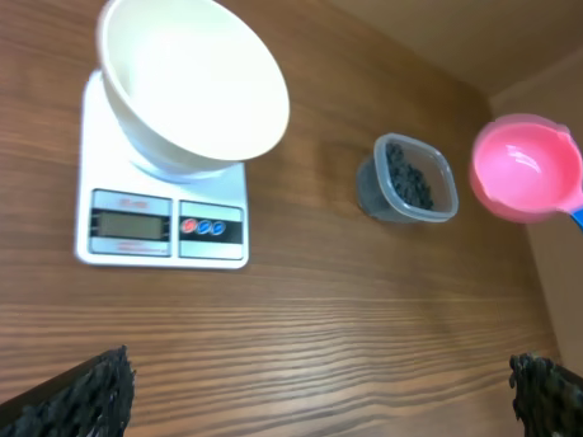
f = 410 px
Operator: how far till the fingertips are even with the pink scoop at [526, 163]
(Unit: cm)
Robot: Around 22.2 cm.
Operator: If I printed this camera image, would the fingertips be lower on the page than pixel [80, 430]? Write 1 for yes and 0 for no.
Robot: 0.
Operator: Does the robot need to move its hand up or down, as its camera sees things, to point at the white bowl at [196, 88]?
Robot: Up.
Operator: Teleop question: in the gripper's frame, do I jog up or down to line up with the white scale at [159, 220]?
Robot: Down.
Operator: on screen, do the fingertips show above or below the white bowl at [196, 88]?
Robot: Below.
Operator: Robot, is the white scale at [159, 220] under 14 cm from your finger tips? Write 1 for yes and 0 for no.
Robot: 0
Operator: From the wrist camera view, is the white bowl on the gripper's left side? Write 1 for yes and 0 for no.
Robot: 1
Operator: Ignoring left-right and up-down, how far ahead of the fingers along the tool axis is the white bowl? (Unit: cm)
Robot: Around 36.2 cm.
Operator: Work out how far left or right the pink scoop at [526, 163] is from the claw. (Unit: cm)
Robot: Right 14.2 cm.
